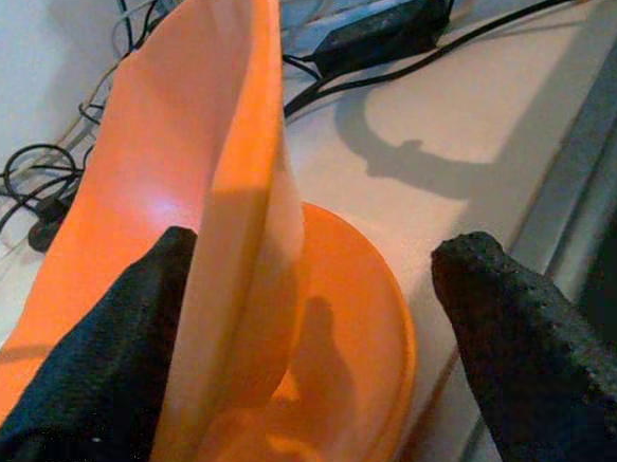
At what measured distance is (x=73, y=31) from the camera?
2.017ft

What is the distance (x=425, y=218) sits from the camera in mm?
253

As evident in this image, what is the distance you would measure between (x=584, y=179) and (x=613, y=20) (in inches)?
6.24

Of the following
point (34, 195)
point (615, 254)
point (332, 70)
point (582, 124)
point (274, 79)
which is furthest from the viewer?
point (34, 195)

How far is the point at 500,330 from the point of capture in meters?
0.07

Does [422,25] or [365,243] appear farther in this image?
[422,25]

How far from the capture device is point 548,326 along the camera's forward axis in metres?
0.07

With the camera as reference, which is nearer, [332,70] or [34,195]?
[332,70]

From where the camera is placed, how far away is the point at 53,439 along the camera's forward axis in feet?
0.17

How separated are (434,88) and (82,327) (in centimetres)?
34.0

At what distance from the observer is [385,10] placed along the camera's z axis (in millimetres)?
435

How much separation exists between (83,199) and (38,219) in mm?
411

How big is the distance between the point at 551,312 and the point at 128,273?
71 millimetres

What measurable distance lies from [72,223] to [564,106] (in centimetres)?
28.8

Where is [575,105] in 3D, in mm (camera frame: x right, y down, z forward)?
(163, -77, 258)

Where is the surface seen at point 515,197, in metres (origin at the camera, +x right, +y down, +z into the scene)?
(0.113, -0.019, 0.231)

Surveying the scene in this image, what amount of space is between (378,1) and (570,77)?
9.14 inches

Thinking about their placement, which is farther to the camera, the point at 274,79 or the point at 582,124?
the point at 582,124

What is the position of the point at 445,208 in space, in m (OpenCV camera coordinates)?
(0.080, -0.013, 0.251)

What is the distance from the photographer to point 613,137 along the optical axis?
0.744 feet

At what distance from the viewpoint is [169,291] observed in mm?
72

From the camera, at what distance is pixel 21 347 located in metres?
0.19

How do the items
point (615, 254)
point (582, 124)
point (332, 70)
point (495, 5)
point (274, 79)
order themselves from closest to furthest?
point (274, 79) → point (615, 254) → point (582, 124) → point (495, 5) → point (332, 70)
